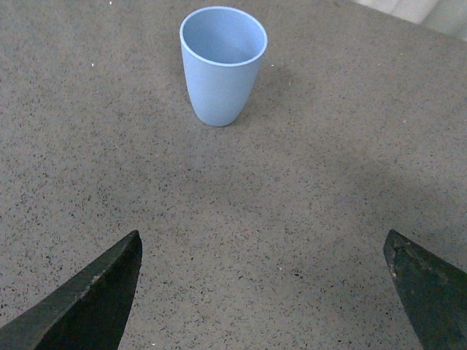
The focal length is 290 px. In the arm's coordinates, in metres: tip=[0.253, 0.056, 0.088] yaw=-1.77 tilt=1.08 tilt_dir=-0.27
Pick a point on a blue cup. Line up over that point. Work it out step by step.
Blue cup: pixel (224, 40)
Where the gripper would land: (212, 308)
Error right in the image ≈ -0.008 m, after correcting for the viewing angle (in raw pixels, the point is right of the landing spot)
Error up in the image ≈ 0.238 m
Image right, in the arm's axes = (cos(yaw), sin(yaw)) = (cos(-1.77), sin(-1.77)) = (-0.198, -0.980)
Image up, in the arm's axes = (-sin(yaw), cos(yaw)) = (0.980, -0.198)
Move = error right * image right + error up * image up = -0.008 * (-0.198, -0.980) + 0.238 * (0.980, -0.198) = (0.235, -0.039) m
Goal = tip + move = (0.253, 0.056) + (0.235, -0.039) = (0.488, 0.017) m
Length of the move = sqrt(0.235^2 + (-0.039)^2) = 0.238 m
Lined up before the move (within 0.02 m)? 0.238 >= 0.02, so no
